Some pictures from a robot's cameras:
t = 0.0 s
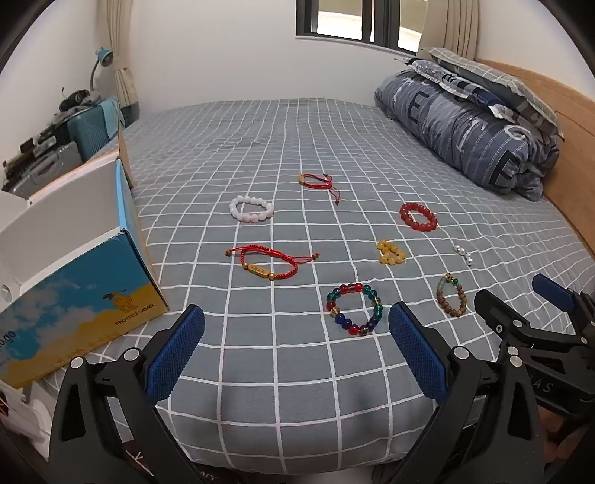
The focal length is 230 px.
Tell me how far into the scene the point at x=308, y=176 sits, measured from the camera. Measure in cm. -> It's 47.0 centimeters away.
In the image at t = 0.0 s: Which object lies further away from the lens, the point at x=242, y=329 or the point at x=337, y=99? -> The point at x=337, y=99 is the more distant one.
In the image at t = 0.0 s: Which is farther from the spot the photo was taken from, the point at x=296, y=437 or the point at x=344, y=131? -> It's the point at x=344, y=131.
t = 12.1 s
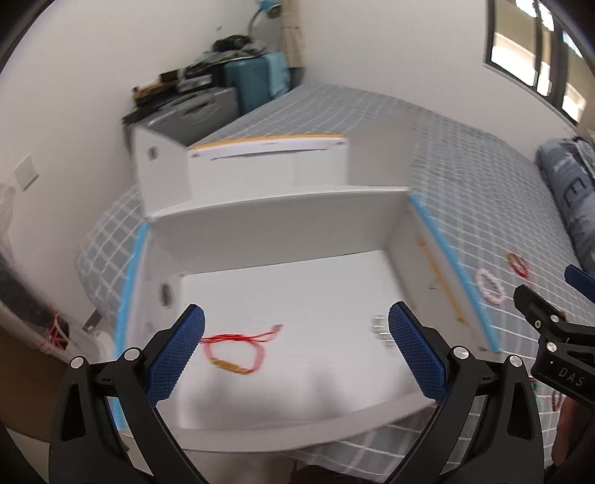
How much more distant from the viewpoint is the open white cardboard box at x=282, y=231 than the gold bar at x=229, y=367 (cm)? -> Roughly 5.2 centimeters farther from the camera.
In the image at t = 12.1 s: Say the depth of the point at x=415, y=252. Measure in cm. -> I'd estimate 27.3 centimeters.
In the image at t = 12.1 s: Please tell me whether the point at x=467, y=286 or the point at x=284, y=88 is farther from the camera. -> The more distant is the point at x=284, y=88.
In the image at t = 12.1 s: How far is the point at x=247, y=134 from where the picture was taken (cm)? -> Depth: 69.0 centimeters.
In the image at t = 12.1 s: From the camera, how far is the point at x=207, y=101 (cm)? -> Roughly 69.8 centimeters from the viewpoint.
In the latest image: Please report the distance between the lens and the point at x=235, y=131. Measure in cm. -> 70.3 centimeters.
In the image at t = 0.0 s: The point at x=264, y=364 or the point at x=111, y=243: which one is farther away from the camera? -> The point at x=264, y=364, I'd say.
